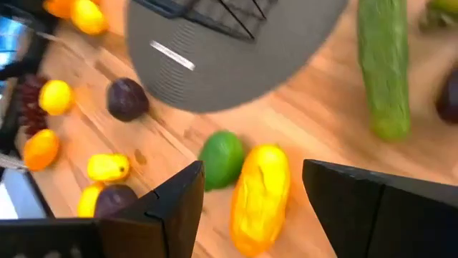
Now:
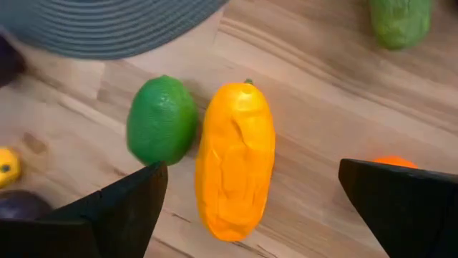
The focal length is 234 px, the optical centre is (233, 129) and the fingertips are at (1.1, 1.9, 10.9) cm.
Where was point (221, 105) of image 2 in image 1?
[255, 157]
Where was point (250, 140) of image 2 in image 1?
[268, 184]
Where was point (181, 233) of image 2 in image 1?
[217, 245]
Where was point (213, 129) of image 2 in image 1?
[247, 171]
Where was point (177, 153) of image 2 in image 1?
[224, 181]
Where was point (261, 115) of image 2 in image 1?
[278, 168]
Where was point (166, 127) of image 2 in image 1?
[220, 163]
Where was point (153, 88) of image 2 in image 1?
[217, 137]
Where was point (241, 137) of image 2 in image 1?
[263, 180]
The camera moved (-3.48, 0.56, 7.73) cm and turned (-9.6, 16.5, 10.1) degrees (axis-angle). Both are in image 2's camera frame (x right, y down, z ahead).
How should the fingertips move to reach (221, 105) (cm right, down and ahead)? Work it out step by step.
Match in image 1: (255, 157)
Lens distortion: small
Without the rotation = (255, 157) rotated by (9.6, -16.5, -10.1) degrees = (188, 119)
Shift in x = 188 - 221 = -33 px
Pixels from centre = 188 - 233 = -45 px
Depth = (focal length * move right - pixels from centre * move ahead) / shift = (234 * (-3.48) - (-45) * 7.73) / (-33) = (-814.32 - (-347.85)) / (-33) = -466.47 / (-33) = 14.1 cm
Right of the camera = (x - centre x) * depth / focal length = (221 - 233) * 14.1 / 234 = -0.7 cm
Down from the camera = (y - centre y) * depth / focal length = (105 - 129) * 14.1 / 234 = -1.4 cm
Offset = (right, down, depth) - fingertips = (-0.7, -1.4, 14.1) - (1.1, 1.9, 10.9) = (-1.8, -3.3, 3.2) cm
Is that point where the fingertips would close? no
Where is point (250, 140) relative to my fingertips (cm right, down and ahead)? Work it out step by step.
Match in image 1: (268, 184)
Lens distortion: small
Without the rotation = (268, 184) rotated by (9.6, -16.5, -10.1) degrees = (206, 143)
Shift in x = 206 - 250 = -44 px
Pixels from centre = 206 - 233 = -27 px
Depth = (focal length * move right - pixels from centre * move ahead) / shift = (234 * (-3.48) - (-27) * 7.73) / (-44) = (-814.32 - (-208.71)) / (-44) = -605.61 / (-44) = 13.8 cm
Right of the camera = (x - centre x) * depth / focal length = (250 - 233) * 13.8 / 234 = 1.0 cm
Down from the camera = (y - centre y) * depth / focal length = (140 - 129) * 13.8 / 234 = 0.6 cm
Offset = (right, down, depth) - fingertips = (1.0, 0.6, 13.8) - (1.1, 1.9, 10.9) = (-0.1, -1.3, 2.9) cm
Is that point where the fingertips would close? no
